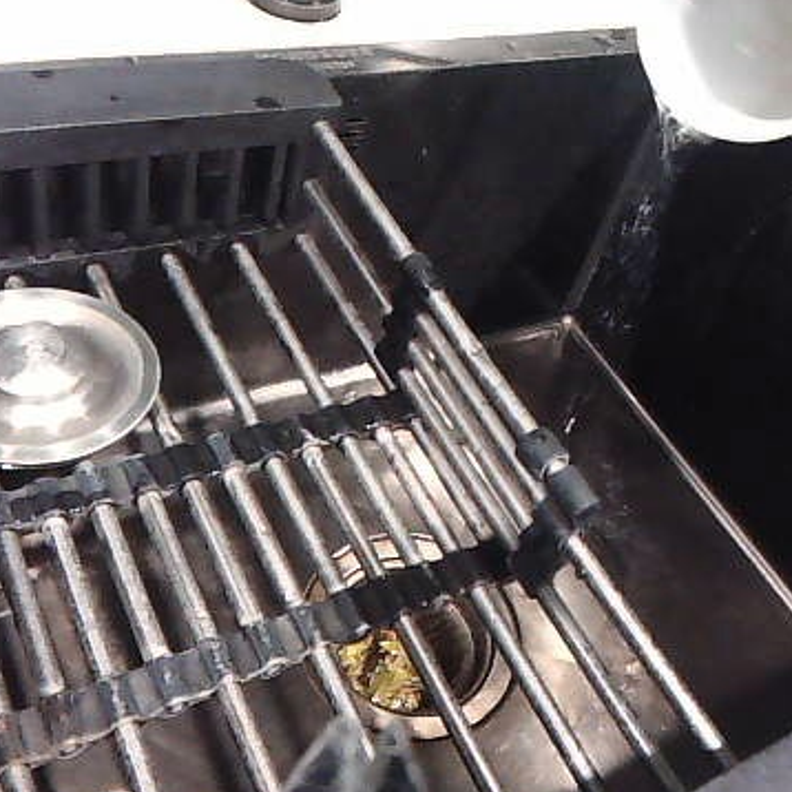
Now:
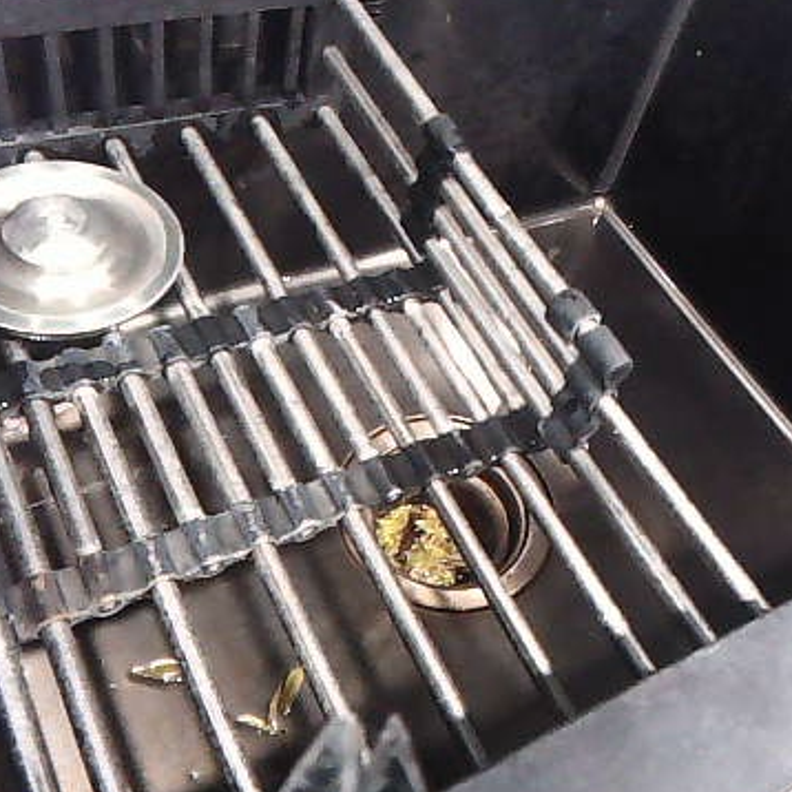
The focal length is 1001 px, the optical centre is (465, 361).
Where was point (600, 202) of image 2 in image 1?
[567, 320]
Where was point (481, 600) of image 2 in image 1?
[443, 730]
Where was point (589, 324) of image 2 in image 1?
[558, 463]
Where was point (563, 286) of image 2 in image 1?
[532, 425]
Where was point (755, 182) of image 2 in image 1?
[716, 309]
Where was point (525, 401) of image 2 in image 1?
[493, 533]
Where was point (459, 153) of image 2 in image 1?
[433, 290]
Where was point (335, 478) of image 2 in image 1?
[303, 613]
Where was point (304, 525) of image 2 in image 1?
[270, 663]
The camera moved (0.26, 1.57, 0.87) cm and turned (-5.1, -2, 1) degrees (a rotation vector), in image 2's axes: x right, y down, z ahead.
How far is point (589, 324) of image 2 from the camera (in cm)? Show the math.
Same point in image 1: (558, 463)
Lens distortion: small
Corrected for the turn = (558, 463) rotated by (5.1, 2, -1) degrees = (594, 372)
Disparity in y = 372 - 324 = 48 px
Pixels from centre = 372 - 361 = 11 px
Depth = (focal length * move down - pixels from centre * move ahead) / disparity = (1001 * 1.57 - 11 * 0.87) / 48 = (1571.57 - 9.57) / 48 = 1562 / 48 = 32.5 cm
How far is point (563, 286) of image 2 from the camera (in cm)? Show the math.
Same point in image 1: (532, 425)
Lens distortion: small
Corrected for the turn = (532, 425) rotated by (5.1, 2, -1) degrees = (567, 334)
Disparity in y = 334 - 286 = 48 px
Pixels from centre = 334 - 361 = -27 px
Depth = (focal length * move down - pixels from centre * move ahead) / disparity = (1001 * 1.57 - (-27) * 0.87) / 48 = (1571.57 - (-23.49)) / 48 = 1595.06 / 48 = 33.2 cm
